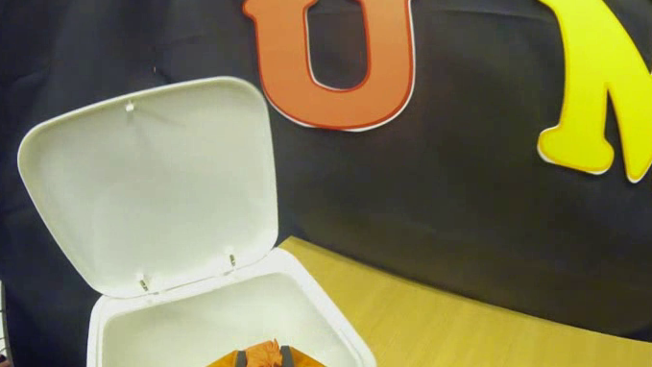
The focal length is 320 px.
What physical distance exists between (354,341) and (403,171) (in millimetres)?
338

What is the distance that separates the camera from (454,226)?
463mm

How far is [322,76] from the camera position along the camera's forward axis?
0.49m

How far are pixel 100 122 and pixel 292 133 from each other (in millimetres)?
420

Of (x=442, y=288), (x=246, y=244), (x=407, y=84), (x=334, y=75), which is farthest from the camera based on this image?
(x=442, y=288)

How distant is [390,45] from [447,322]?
0.53 metres

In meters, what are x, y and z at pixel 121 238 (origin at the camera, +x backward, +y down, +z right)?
(-0.210, 0.050, -0.169)

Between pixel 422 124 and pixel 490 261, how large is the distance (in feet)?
0.89

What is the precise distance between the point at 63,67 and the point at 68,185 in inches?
23.48

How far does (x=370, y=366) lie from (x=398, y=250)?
39.0 cm

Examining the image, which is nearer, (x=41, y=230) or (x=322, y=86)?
(x=322, y=86)

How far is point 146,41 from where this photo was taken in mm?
604

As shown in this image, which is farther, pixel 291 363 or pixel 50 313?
pixel 50 313

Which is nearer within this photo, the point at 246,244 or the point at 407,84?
the point at 246,244

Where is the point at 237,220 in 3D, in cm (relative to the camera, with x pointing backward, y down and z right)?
(-26.2, 3.7, -7.8)

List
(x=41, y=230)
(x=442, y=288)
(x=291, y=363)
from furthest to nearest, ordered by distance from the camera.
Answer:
(x=41, y=230) > (x=442, y=288) > (x=291, y=363)

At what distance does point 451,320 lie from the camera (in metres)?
0.48

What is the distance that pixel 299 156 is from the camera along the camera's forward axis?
23.28 inches

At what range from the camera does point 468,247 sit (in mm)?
460

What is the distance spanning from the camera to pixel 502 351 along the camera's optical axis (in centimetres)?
39.9

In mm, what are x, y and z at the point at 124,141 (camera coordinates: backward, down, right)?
(-183, -38, -140)

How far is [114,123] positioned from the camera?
6.81 inches

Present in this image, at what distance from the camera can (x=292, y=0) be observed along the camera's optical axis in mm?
442
